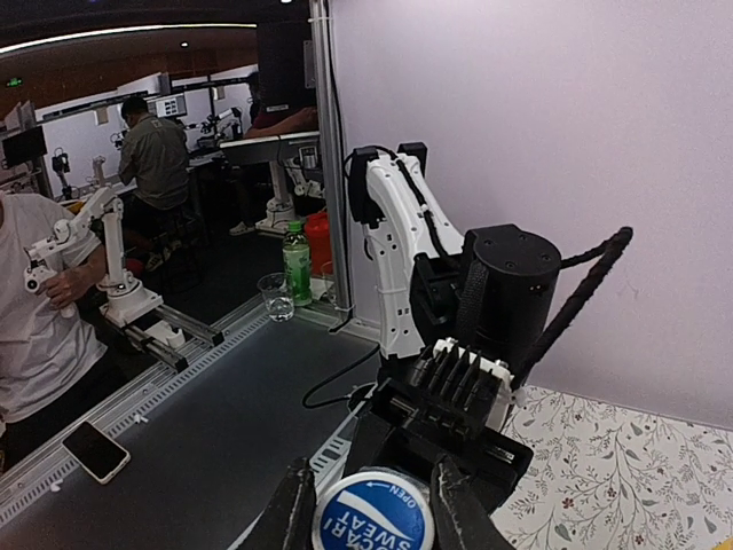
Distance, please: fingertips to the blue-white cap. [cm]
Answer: 1.8 cm
